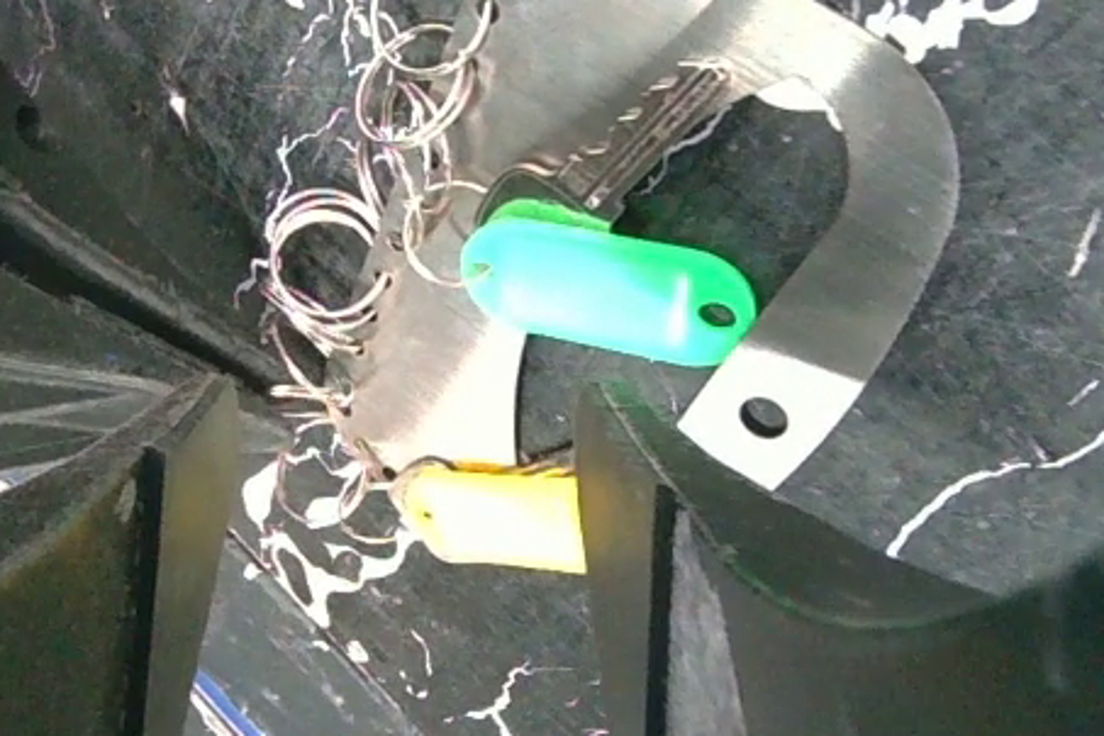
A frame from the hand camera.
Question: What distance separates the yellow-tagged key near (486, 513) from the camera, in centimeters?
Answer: 21.1 centimeters

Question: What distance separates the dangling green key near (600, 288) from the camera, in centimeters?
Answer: 17.1 centimeters

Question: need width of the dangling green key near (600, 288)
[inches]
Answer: 0.7 inches

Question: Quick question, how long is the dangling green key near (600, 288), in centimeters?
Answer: 4.7 centimeters

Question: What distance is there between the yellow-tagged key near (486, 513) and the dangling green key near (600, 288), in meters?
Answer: 0.063 meters

